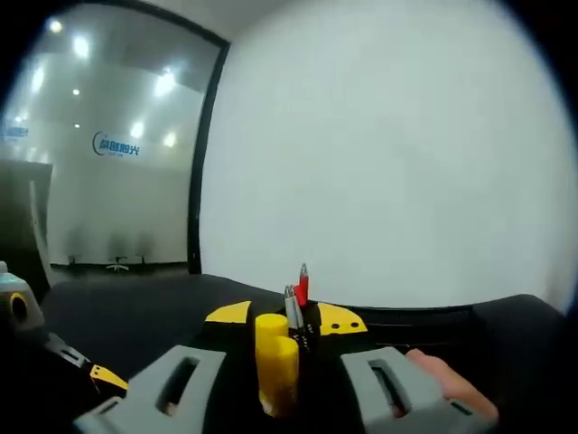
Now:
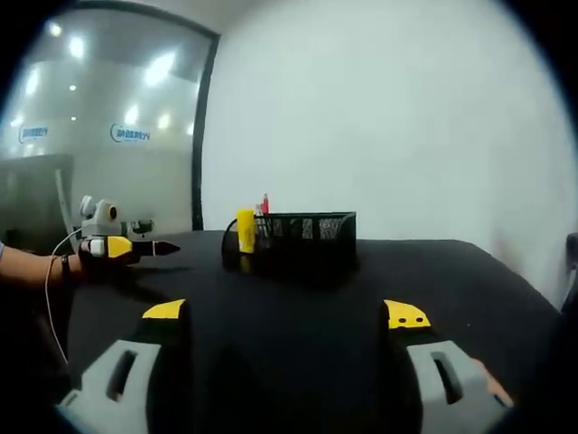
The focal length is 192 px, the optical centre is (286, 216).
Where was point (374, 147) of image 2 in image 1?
[442, 179]
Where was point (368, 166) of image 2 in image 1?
[436, 206]
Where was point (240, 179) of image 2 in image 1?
[250, 215]
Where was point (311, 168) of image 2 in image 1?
[354, 206]
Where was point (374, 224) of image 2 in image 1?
[438, 286]
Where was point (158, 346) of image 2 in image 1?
on the gripper
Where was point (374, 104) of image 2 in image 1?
[435, 119]
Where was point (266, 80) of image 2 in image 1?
[287, 85]
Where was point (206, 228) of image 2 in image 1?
[204, 271]
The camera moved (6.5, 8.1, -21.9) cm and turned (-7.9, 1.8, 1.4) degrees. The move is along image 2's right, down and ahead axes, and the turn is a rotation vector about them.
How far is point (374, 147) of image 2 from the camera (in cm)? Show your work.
In image 1: (442, 179)
Lens distortion: too large to triangulate
Depth by eye ≈ 54.5 cm
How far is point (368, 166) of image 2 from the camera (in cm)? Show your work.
In image 1: (436, 206)
Lens distortion: too large to triangulate
Depth by eye ≈ 56.2 cm
